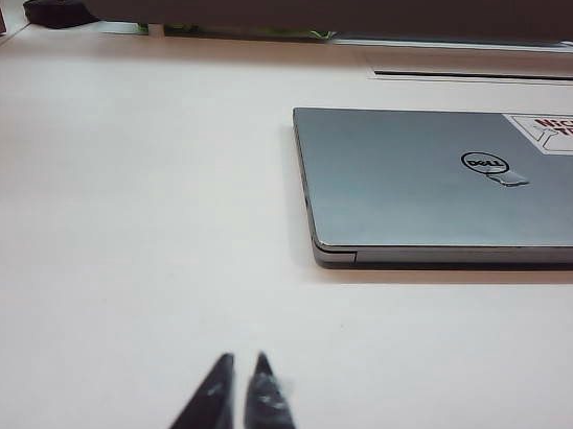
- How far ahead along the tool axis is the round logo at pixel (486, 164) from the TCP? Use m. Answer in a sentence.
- Moving straight along its axis, the tool tip reaches the level of the round logo at pixel (486, 164) after 0.311 metres.
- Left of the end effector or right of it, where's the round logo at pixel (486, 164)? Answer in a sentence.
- In the photo, the round logo at pixel (486, 164) is found to the right of the gripper.
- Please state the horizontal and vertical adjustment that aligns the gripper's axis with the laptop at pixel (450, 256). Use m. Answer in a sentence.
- To center the laptop at pixel (450, 256) on the tool axis, the gripper moves 0.115 metres right and 0.121 metres down.
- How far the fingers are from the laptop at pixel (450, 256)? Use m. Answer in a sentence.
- The gap from the gripper tips to the laptop at pixel (450, 256) is around 0.257 metres.
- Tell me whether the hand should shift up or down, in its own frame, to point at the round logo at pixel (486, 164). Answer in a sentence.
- To aim directly at the round logo at pixel (486, 164), the end effector must shift, in its own frame, down.
